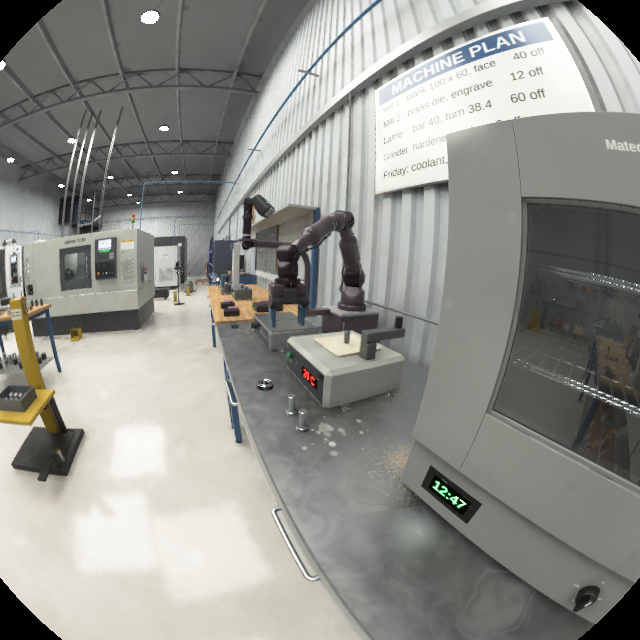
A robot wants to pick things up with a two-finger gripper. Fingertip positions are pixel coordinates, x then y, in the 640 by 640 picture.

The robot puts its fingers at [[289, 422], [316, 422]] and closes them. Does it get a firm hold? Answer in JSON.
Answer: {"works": true}

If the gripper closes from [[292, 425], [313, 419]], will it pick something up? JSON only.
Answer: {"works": true}

